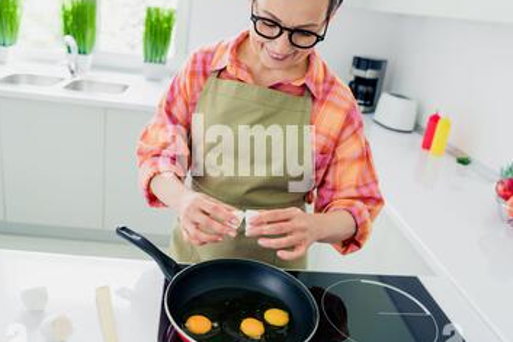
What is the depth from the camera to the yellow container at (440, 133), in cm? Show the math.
Opposite edges: (447, 117), (436, 155)
Real size across the view ~ 18.0 cm
Size in pixels = sqrt((447 - 436)**2 + (155 - 117)**2) = 40 px
Focal length ~ 470 px
Distance = focal length * real size / size in pixels = 470 * 18.0 / 40 = 211.5 cm
